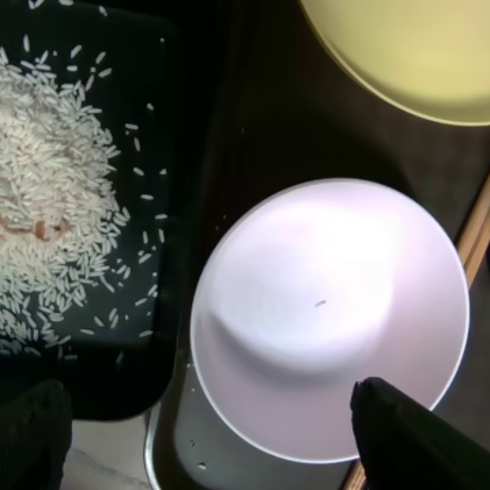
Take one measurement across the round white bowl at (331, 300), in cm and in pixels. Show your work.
True span ≈ 12.0 cm
Opposite edges: (207, 396), (448, 238)
Span in the image = √((448 - 207)² + (396 - 238)²) = 288 px
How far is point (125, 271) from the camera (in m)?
0.21
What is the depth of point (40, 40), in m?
0.20
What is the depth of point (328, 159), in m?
0.22
